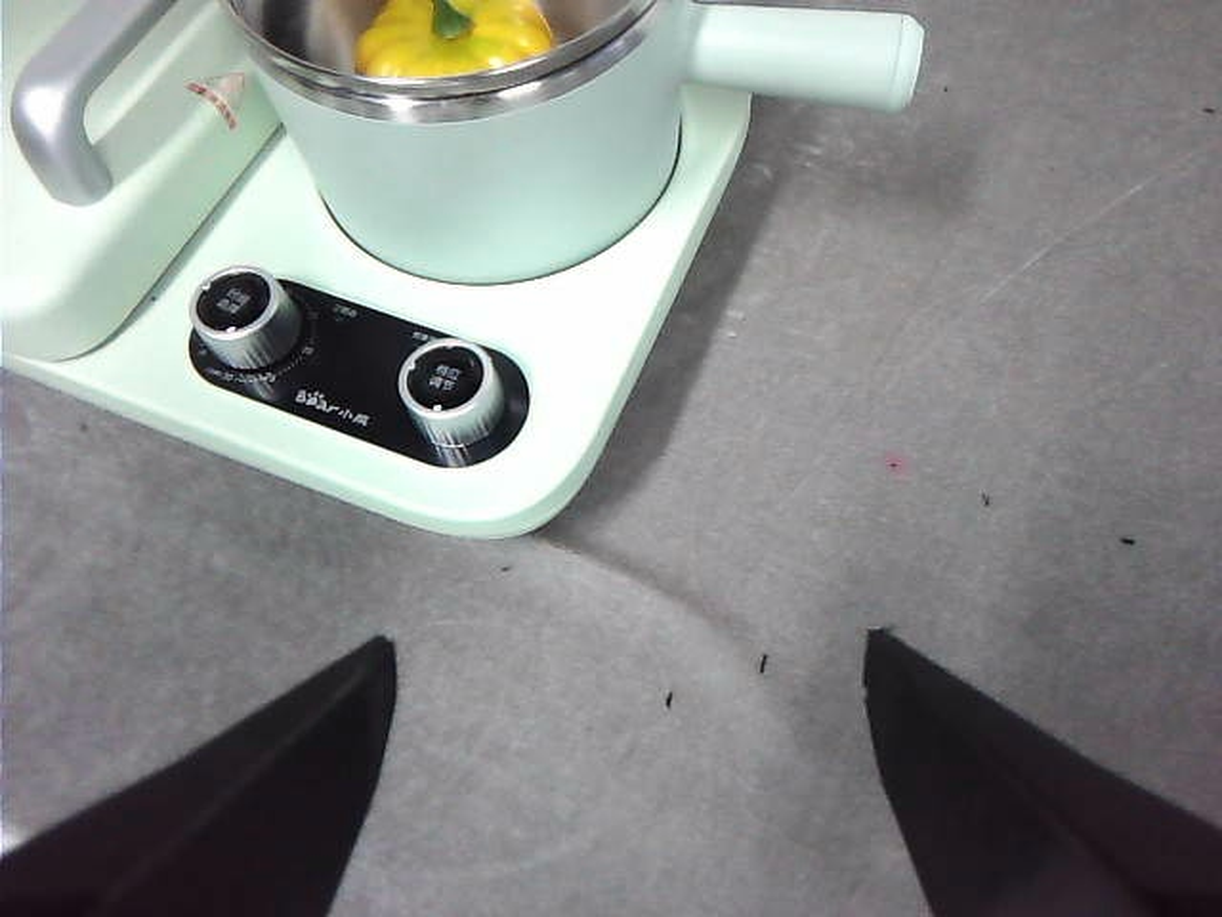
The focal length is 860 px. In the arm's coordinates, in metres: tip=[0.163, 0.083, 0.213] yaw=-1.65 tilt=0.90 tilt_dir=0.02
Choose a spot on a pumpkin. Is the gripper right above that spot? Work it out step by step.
Pumpkin: pixel (457, 35)
Spot straight below the gripper: (688, 833)
Offset right in the picture ≈ -0.075 m
Offset up in the picture ≈ 0.257 m
Picture right, in the arm's axes = (cos(yaw), sin(yaw)) = (cos(-1.65), sin(-1.65)) = (-0.079, -0.997)
Picture up, in the arm's axes = (-sin(yaw), cos(yaw)) = (0.997, -0.079)
Move = offset right · picture right + offset up · picture up = -0.075 · (-0.079, -0.997) + 0.257 · (0.997, -0.079) = (0.262, 0.054) m
New position = tip + move = (0.163, 0.083) + (0.262, 0.054) = (0.425, 0.137) m
Distance to move = √(0.262² + 0.054²) = 0.268 m
Lined up (within 0.02 m)? 0.268 ≥ 0.02, so no
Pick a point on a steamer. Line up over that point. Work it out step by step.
Steamer: pixel (499, 182)
Spot straight below the gripper: (688, 833)
Offset right in the picture ≈ -0.054 m
Offset up in the picture ≈ 0.186 m
Picture right, in the arm's axes = (cos(yaw), sin(yaw)) = (cos(-1.65), sin(-1.65)) = (-0.079, -0.997)
Picture up, in the arm's axes = (-sin(yaw), cos(yaw)) = (0.997, -0.079)
Move = offset right · picture right + offset up · picture up = -0.054 · (-0.079, -0.997) + 0.186 · (0.997, -0.079) = (0.190, 0.039) m
New position = tip + move = (0.163, 0.083) + (0.190, 0.039) = (0.353, 0.122) m
Distance to move = √(0.190² + 0.039²) = 0.194 m
Lined up before moving (within 0.02 m)? 0.194 ≥ 0.02, so no
